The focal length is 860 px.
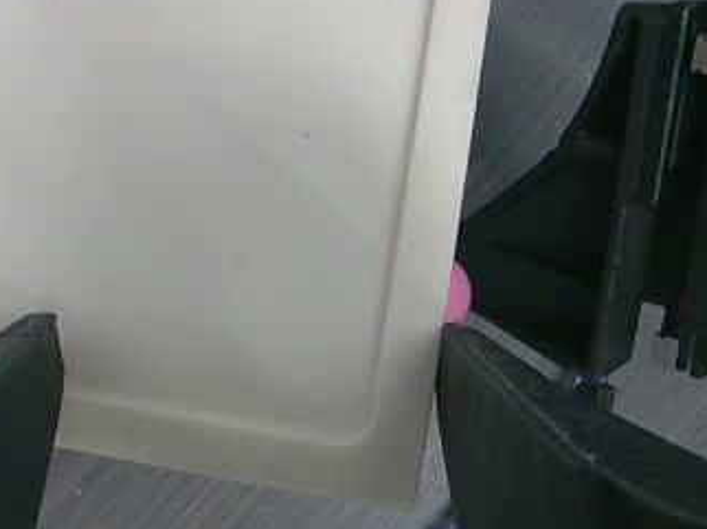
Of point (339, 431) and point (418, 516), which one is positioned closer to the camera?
point (339, 431)

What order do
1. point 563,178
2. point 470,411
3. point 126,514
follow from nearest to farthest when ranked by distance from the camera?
point 470,411 < point 563,178 < point 126,514

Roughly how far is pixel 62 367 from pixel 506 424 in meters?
0.077

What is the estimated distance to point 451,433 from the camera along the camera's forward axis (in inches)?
5.41

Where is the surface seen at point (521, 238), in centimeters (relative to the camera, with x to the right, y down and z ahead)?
(5.0, -0.8, 26.6)

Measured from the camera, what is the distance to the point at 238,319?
14.4cm

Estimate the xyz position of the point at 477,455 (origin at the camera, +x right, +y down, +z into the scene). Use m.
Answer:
(0.017, 0.026, 0.123)

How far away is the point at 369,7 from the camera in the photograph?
0.485 ft

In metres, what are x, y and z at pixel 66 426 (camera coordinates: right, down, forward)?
(-0.049, 0.028, 0.142)

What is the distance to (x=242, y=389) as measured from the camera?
143mm

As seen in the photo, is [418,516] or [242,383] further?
[418,516]

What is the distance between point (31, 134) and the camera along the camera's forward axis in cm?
14.5

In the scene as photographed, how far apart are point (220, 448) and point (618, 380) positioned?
0.282 m

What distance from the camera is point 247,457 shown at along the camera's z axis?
5.64 inches

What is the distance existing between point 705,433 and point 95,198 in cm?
32.4

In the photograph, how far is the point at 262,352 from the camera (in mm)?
144

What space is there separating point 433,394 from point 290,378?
0.079 feet

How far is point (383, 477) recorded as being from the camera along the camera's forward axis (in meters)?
0.143

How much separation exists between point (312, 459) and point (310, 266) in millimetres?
32

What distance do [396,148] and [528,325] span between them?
0.445ft

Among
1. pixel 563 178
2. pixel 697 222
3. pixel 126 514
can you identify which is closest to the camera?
pixel 697 222

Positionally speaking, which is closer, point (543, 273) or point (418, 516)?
point (543, 273)

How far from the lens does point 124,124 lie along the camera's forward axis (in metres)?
0.146
